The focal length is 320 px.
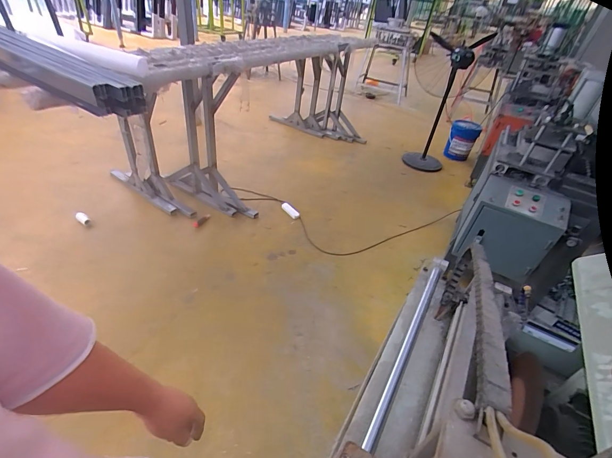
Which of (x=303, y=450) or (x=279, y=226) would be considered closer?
(x=303, y=450)

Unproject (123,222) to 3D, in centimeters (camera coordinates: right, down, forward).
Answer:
(-122.5, -4.5, 213.8)

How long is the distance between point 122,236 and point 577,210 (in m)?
2.493

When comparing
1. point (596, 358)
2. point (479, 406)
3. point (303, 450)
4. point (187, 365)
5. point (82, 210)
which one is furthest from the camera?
point (82, 210)

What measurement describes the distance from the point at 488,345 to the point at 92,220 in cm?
239.2

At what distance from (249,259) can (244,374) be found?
0.756 metres

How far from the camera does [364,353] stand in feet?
5.107

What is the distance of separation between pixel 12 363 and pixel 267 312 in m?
1.474

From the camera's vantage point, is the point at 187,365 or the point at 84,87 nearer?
the point at 84,87

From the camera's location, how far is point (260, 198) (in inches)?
102.37

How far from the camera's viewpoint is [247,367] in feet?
4.830

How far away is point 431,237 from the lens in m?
2.311

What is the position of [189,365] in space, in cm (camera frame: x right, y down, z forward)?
(-52.3, 61.1, 142.8)

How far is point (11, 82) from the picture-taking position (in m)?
1.342

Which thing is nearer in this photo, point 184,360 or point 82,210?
point 184,360

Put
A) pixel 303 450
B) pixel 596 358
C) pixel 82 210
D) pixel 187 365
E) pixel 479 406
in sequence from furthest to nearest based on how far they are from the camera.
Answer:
1. pixel 82 210
2. pixel 187 365
3. pixel 303 450
4. pixel 596 358
5. pixel 479 406

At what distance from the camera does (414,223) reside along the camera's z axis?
2470 mm

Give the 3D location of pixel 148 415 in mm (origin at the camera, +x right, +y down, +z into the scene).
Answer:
(-238, 283, 483)

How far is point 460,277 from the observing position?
3.226 ft

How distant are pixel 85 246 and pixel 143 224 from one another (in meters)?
0.359

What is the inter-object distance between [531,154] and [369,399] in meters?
1.309

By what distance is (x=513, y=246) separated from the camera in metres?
1.467

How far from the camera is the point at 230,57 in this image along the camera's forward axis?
2.025 m
